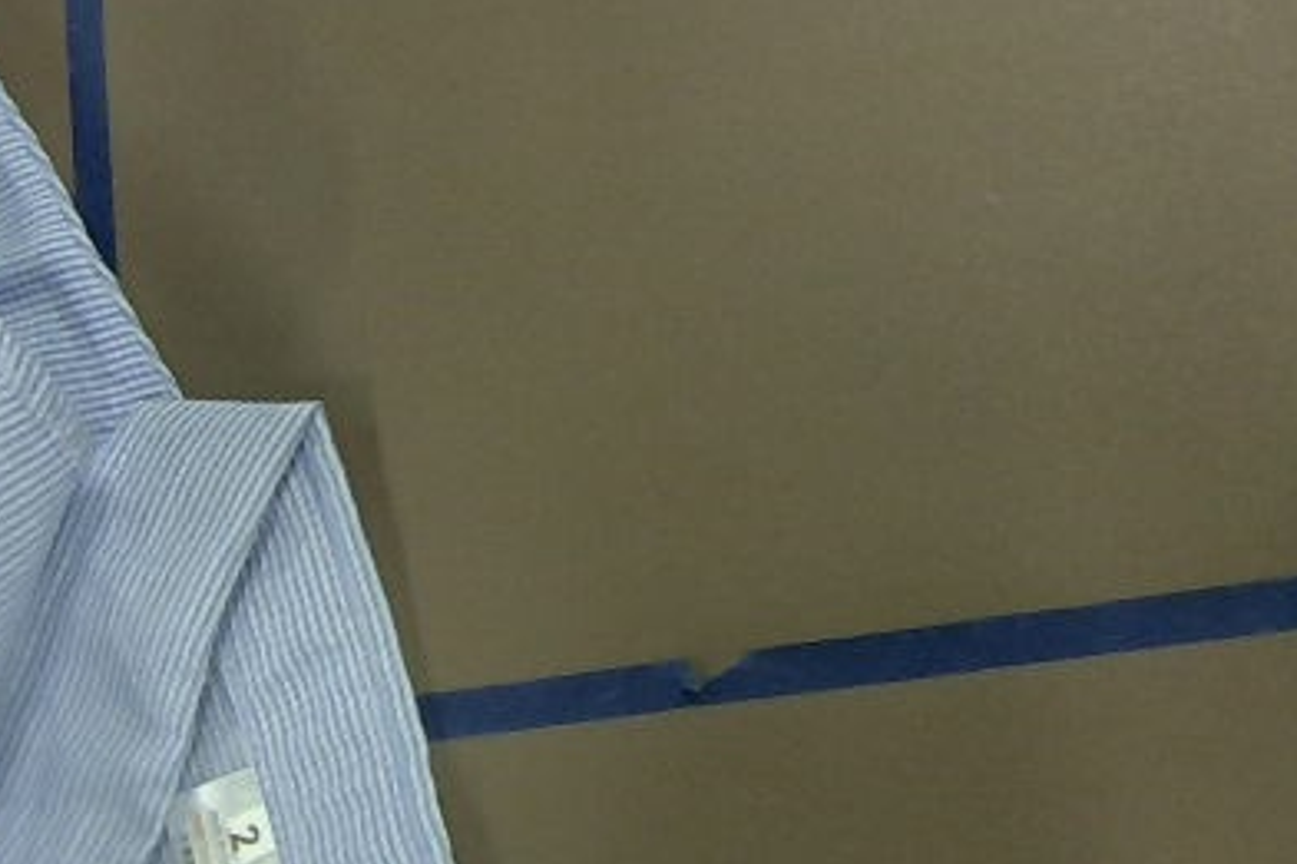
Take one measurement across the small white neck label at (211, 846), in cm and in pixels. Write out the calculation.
Actual size: about 2.1 cm
Edge pixels: (173, 858), (274, 828)
Size in the image = sqrt((274 - 173)^2 + (858 - 828)^2) = 105 px
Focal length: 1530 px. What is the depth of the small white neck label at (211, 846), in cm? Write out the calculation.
Depth = focal length * actual size / size in the image = 1530 * 2.1 / 105 = 30.6 cm
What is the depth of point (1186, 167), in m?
0.308
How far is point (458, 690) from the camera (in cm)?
31.6
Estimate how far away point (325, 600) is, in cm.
32.0
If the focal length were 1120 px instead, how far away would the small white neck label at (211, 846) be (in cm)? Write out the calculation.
Depth = focal length * actual size / size in the image = 1120 * 2.1 / 105 = 22.4 cm
